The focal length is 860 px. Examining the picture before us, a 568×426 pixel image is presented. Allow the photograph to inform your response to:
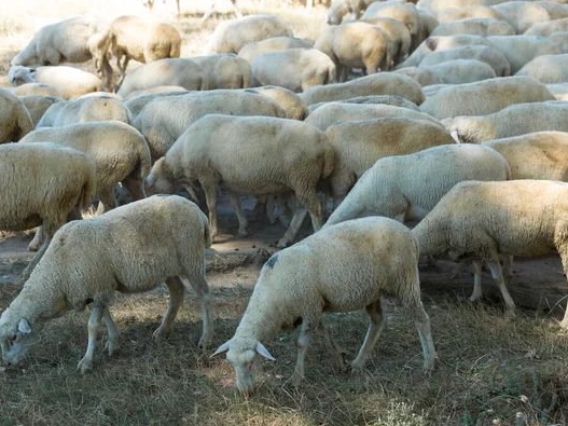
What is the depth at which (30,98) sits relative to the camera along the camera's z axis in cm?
1164

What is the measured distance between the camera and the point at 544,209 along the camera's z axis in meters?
6.48

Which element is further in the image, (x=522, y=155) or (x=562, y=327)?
(x=522, y=155)

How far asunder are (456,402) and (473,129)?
481 cm

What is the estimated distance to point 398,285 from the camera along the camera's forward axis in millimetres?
5646

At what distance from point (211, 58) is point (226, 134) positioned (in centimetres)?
597

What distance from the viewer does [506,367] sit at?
5.59m

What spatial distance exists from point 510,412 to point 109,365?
2720 millimetres

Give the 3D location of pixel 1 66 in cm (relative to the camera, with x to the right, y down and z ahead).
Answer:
(-615, -319, 1878)

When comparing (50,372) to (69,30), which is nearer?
(50,372)

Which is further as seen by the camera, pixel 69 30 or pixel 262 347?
pixel 69 30

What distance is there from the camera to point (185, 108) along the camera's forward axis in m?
10.5

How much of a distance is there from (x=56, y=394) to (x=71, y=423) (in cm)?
37

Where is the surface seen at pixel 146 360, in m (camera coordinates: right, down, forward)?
(-0.96, 1.03, 6.00)

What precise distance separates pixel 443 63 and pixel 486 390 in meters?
9.72

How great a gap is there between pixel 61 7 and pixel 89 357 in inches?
774

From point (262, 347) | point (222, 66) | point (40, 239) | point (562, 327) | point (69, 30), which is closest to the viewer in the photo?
point (262, 347)

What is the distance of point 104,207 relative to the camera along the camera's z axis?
9.27 m

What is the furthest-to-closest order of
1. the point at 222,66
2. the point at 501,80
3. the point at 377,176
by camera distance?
the point at 222,66, the point at 501,80, the point at 377,176

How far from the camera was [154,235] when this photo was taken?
238 inches

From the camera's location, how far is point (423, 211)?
7696 millimetres

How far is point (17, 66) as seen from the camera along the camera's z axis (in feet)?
53.0

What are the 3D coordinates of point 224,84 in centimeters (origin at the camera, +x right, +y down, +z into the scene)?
(-98, -211, 1423)
